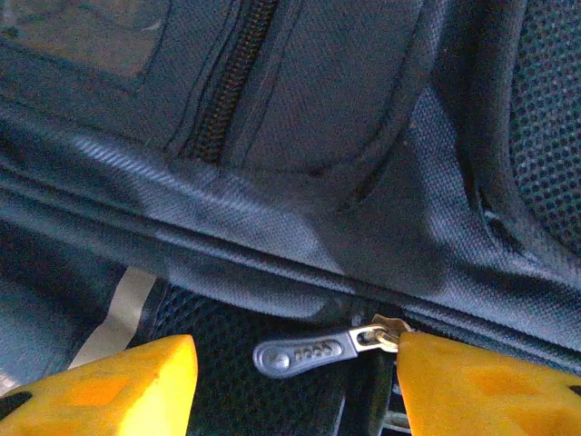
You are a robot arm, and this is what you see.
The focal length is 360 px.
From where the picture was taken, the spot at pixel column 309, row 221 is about 0.09 meters away.
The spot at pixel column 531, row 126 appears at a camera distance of 0.08 meters.
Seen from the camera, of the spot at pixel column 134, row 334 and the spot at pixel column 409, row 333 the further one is the spot at pixel column 134, row 334.
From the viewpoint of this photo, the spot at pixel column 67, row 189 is 0.10 meters away.
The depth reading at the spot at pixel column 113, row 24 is 0.10 meters.
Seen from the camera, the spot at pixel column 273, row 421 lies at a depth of 0.10 meters.
